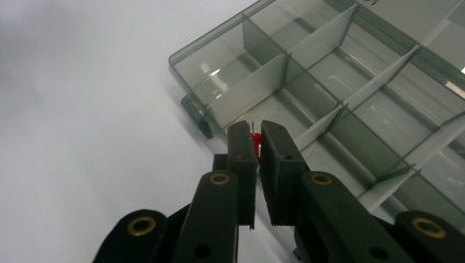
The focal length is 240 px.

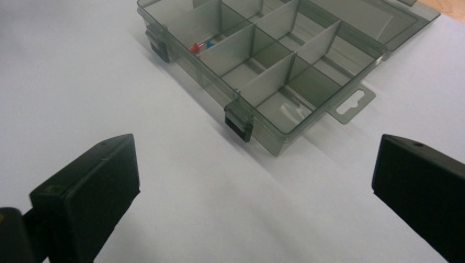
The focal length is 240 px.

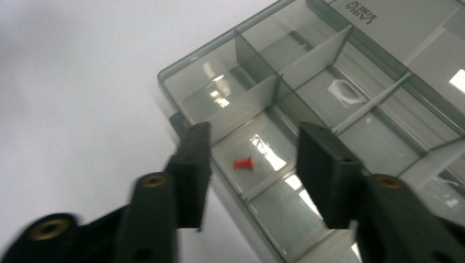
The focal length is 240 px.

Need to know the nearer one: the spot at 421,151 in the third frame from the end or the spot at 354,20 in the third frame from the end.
the spot at 421,151 in the third frame from the end
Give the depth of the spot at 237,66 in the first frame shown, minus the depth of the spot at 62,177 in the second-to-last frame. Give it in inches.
5.5 inches
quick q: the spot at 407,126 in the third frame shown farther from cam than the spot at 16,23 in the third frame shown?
no
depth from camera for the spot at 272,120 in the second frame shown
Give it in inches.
8.2 inches
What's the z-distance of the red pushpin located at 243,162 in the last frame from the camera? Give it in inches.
6.8 inches
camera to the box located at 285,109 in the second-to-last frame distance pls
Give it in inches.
8.4 inches
